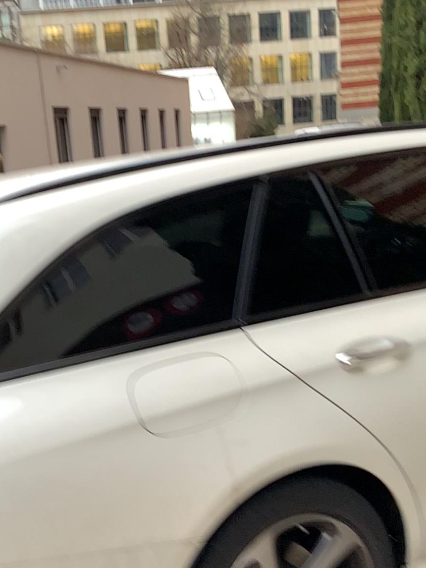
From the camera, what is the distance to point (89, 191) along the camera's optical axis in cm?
189

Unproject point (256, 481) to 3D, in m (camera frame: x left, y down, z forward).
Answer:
(-0.10, 0.44, 1.76)

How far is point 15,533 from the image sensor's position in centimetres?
152

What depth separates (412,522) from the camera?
2075 millimetres

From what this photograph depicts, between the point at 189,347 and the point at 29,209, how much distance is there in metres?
0.48

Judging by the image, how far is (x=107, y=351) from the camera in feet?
5.71

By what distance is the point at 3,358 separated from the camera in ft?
5.42

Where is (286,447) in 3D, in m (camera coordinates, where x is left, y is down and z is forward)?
(-0.17, 0.38, 1.80)

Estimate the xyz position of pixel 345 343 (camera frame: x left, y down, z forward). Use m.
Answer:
(-0.33, 0.15, 1.96)

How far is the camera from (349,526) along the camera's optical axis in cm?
196

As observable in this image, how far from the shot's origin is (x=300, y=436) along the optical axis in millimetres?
1829

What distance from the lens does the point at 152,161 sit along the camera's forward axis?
1.96 m

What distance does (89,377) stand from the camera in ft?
5.51

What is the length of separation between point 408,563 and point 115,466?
951 mm
